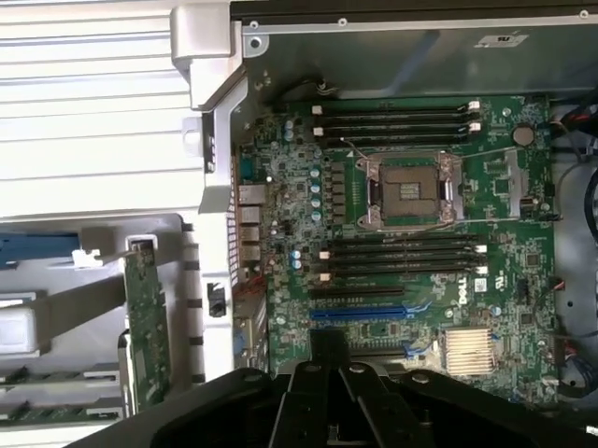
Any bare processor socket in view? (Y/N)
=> Y
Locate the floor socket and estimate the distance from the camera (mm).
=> No floor socket visible
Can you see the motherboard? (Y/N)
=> Y
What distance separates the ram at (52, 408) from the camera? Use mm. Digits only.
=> 370
